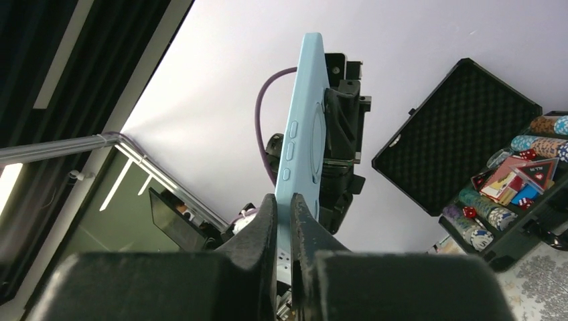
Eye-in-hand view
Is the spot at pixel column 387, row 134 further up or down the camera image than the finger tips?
up
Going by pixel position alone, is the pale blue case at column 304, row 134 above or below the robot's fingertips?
above
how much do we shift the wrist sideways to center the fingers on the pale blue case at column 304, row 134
1.2 centimetres right
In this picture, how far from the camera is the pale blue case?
17.8 centimetres
